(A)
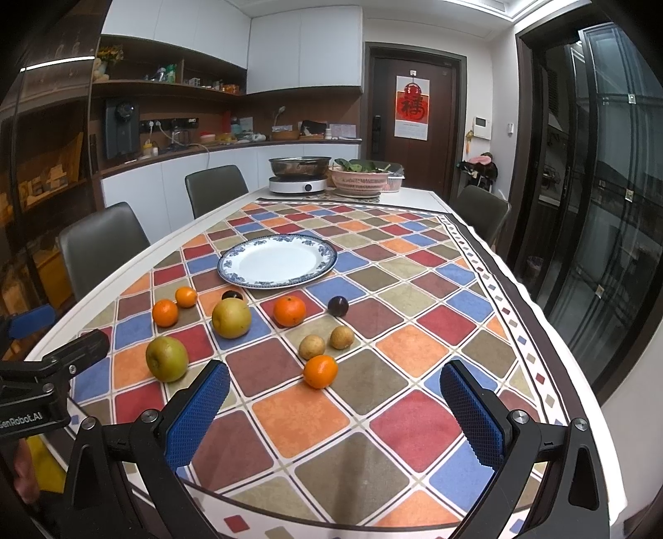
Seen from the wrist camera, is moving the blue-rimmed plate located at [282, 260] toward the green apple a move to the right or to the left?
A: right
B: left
B: left
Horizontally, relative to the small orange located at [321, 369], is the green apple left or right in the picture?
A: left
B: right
A: left
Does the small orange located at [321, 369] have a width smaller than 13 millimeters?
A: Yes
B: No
B: No
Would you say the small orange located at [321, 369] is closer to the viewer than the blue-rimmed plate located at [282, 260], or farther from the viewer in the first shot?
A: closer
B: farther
A: closer
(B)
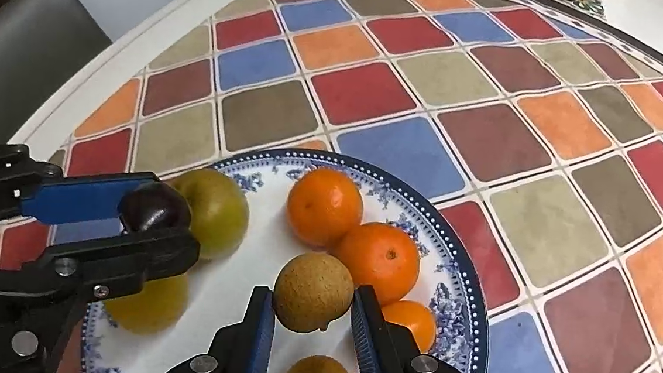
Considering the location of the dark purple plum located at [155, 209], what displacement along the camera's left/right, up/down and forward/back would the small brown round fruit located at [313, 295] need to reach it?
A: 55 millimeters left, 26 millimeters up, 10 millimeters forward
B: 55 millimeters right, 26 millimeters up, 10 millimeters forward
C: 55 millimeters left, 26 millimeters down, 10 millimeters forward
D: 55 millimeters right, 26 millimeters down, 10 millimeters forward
A: 55 millimeters left, 26 millimeters up, 10 millimeters forward
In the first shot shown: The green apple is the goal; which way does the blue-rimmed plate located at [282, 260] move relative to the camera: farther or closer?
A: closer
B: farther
A: closer
